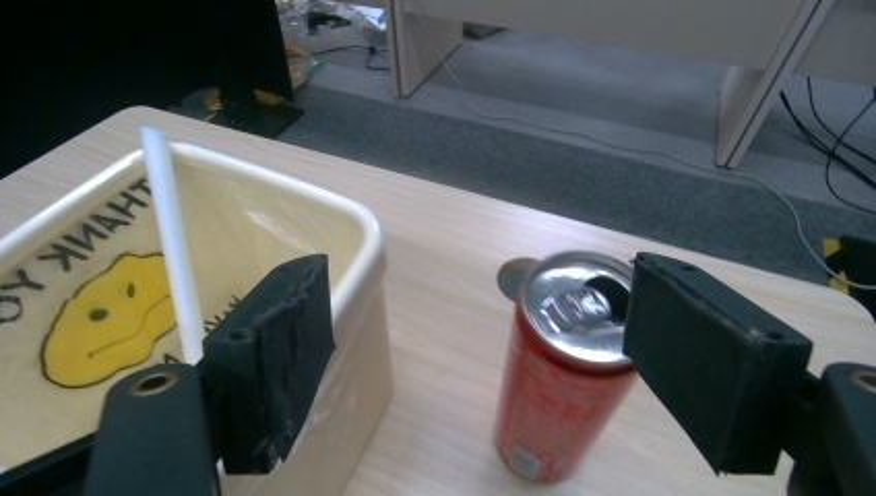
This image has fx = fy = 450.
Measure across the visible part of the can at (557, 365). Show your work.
Actual span ≈ 5.2 cm
Edge pixels: (506, 357), (632, 378)
Span in the image = sqrt((632 - 506)^2 + (378 - 357)^2) = 128 px
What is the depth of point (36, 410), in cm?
22.5
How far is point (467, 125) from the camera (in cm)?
164.5
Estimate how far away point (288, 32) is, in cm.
219.4
